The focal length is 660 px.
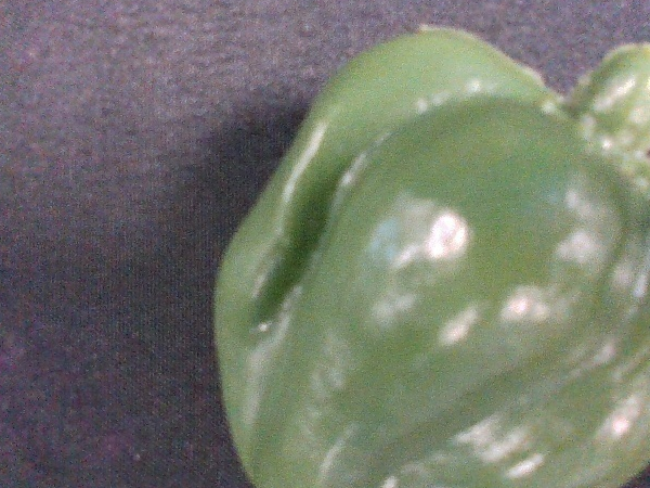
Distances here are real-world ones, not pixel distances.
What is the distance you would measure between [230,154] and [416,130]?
1.65 inches

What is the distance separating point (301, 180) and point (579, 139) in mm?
27

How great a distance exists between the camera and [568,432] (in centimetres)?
6.0

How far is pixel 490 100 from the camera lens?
0.063m

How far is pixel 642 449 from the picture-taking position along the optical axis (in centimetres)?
6.3

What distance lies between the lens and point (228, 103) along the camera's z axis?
0.097m

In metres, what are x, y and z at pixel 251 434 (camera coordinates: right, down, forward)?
(-0.008, 0.021, 0.073)

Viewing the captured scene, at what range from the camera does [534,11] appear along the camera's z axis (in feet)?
0.316

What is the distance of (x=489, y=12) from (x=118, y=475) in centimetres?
8.7

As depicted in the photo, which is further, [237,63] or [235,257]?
[237,63]

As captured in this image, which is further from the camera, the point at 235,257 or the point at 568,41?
the point at 568,41

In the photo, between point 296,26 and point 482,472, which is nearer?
point 482,472

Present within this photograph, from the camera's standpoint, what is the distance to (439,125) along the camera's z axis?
61 millimetres

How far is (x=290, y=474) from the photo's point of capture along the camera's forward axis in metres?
0.067

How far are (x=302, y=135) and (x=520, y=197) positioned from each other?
0.97 inches

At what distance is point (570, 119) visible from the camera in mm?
62

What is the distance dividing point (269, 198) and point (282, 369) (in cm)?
1.8

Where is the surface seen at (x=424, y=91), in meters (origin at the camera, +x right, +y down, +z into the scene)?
(0.010, -0.015, 0.065)

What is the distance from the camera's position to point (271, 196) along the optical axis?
2.81 inches

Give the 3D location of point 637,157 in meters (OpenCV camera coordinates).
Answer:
(0.030, -0.008, 0.063)

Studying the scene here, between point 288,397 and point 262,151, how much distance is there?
0.043 meters
